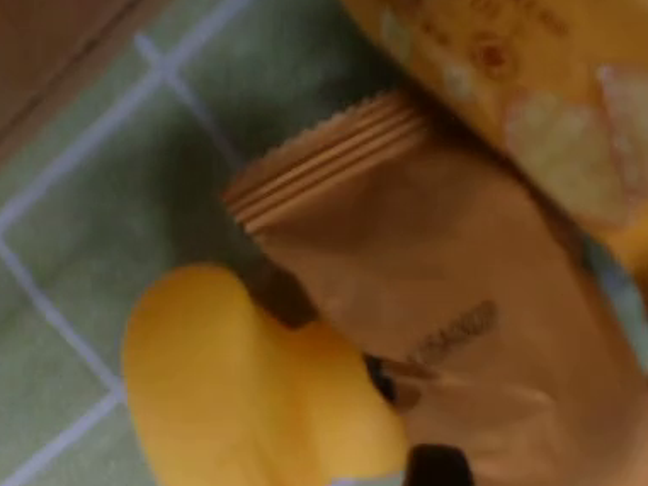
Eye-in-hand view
[request] I'd like the distance from the camera to the larger orange bag at <645, 50>. (in centimetres)
[reply] It's roughly 12.7 cm from the lens.
[request] I'd like the distance from the camera to the small brown-orange foil packet at <466, 330>. (in centimetres)
[reply] It's roughly 14.4 cm from the lens.
[request] I'd like the distance from the camera to the point at <487, 372>. (in centimetres)
[reply] It's roughly 14.3 cm from the lens.
[request] I'd like the distance from the camera to the point at <453, 226>. (in centimetres)
[reply] It's roughly 14.7 cm from the lens.
[request] I'd like the distance from the camera to the point at <119, 379>. (in centimetres)
[reply] It's roughly 19.6 cm from the lens.
[request] I'd like the distance from the camera to the point at <140, 293>. (in centimetres)
[reply] It's roughly 19.3 cm from the lens.
